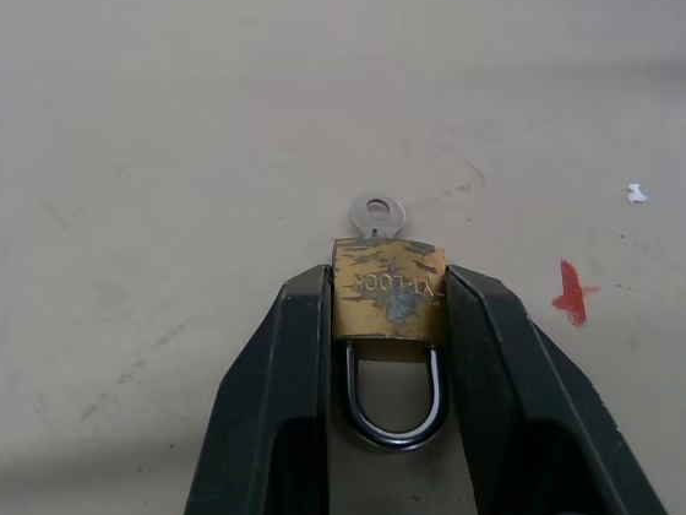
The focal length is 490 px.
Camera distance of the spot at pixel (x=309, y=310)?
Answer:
7.4 cm
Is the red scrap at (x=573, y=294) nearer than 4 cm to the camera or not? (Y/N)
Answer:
N
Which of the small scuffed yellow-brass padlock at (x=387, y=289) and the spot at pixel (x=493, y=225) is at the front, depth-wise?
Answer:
the small scuffed yellow-brass padlock at (x=387, y=289)
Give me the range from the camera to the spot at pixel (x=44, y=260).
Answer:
10.7 cm
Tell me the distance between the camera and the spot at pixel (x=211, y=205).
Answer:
11.9 cm
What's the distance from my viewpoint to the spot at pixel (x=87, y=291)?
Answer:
10.3 cm
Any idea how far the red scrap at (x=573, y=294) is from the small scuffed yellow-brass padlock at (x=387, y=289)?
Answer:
4.9 cm
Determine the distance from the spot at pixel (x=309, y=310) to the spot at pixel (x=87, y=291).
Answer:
5.8 cm
